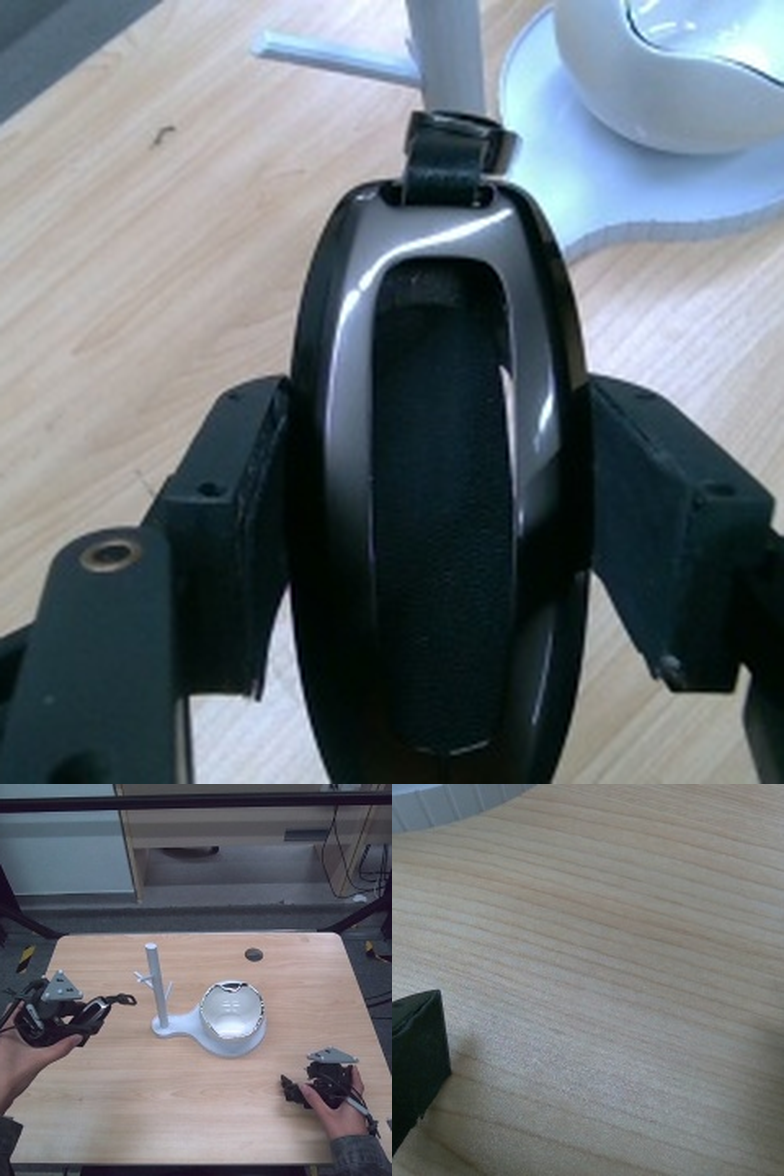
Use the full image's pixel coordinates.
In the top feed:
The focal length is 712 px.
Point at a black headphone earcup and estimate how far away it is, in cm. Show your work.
Location: (439, 491)
Edges: (375, 511), (512, 507)
Size in pixels = √((512 − 375)² + (511 − 507)²) = 137 px
True size ≈ 1.8 cm
Distance from the camera = focal length × true size / size in pixels = 712 × 1.8 / 137 = 9.4 cm
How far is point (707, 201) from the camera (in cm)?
32.1
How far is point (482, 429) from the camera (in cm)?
9.5
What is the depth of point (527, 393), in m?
0.094
